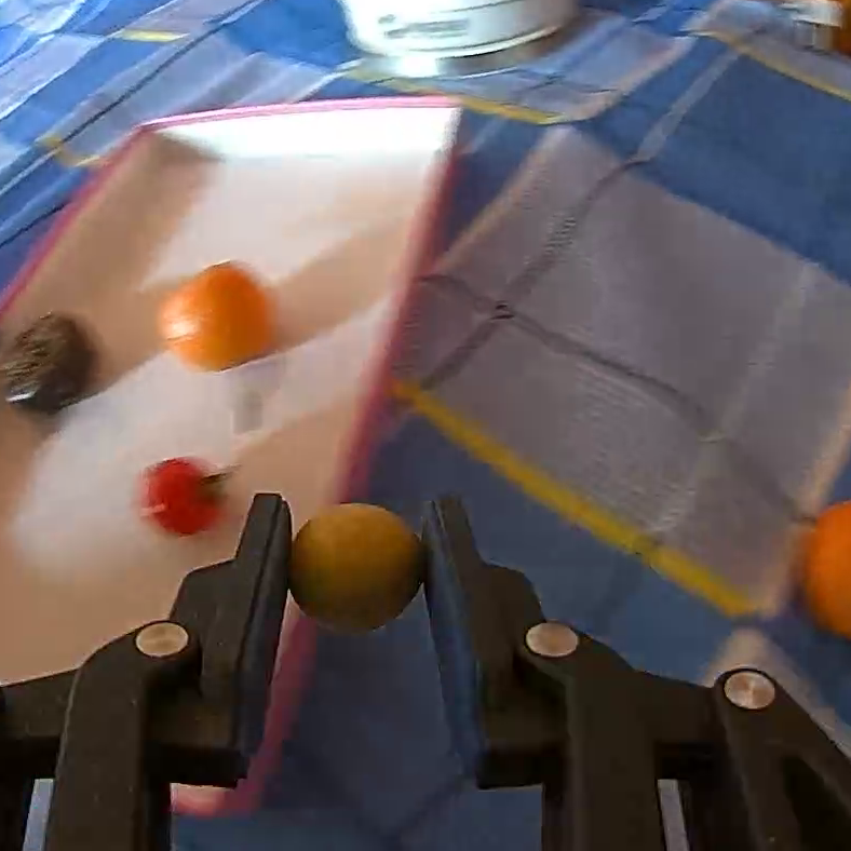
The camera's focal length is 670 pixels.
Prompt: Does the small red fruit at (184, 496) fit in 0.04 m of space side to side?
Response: yes

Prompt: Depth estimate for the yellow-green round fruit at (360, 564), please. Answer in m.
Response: 0.099 m

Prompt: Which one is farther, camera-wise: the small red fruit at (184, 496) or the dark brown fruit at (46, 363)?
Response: the dark brown fruit

